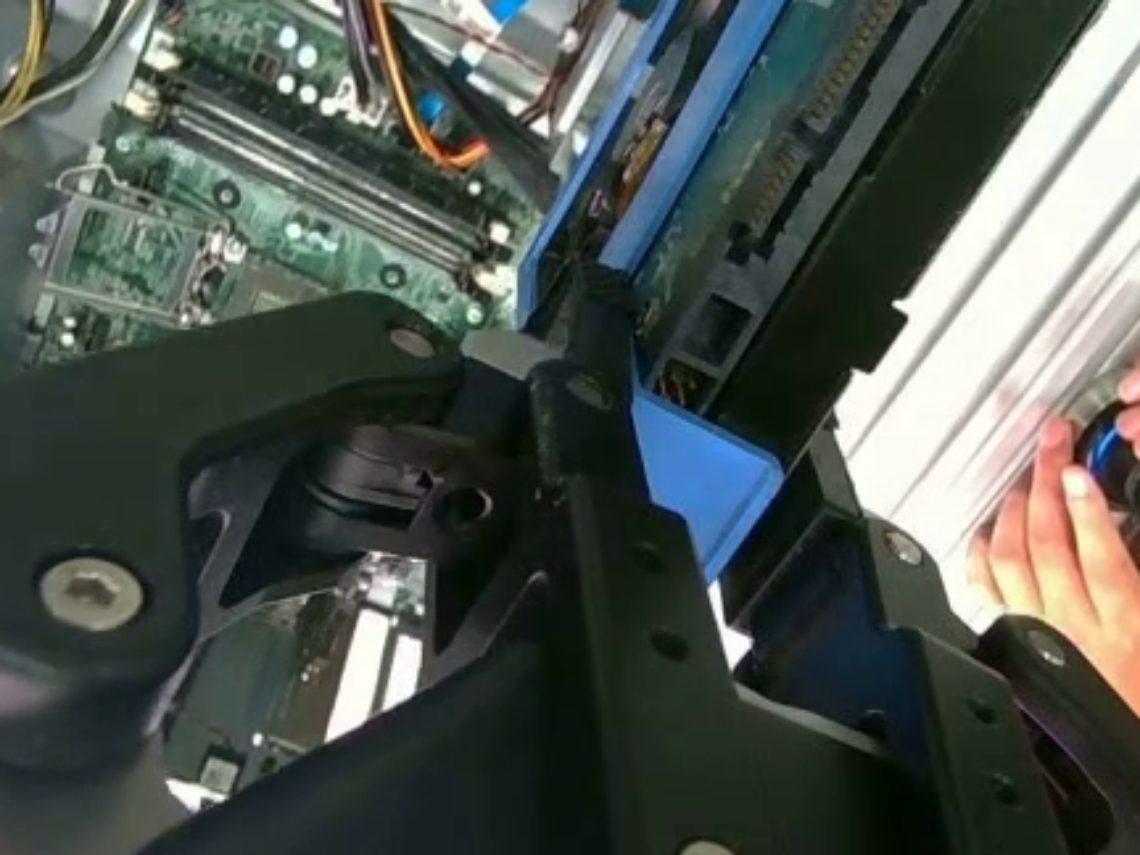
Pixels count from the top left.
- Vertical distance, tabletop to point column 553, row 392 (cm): 35
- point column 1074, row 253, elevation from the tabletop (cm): 0
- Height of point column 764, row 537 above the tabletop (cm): 34
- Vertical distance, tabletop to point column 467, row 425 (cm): 35
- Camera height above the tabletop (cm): 45
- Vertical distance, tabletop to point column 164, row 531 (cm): 39
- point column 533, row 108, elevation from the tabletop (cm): 7
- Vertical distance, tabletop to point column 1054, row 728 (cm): 37
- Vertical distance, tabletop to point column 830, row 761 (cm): 39
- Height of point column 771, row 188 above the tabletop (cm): 33
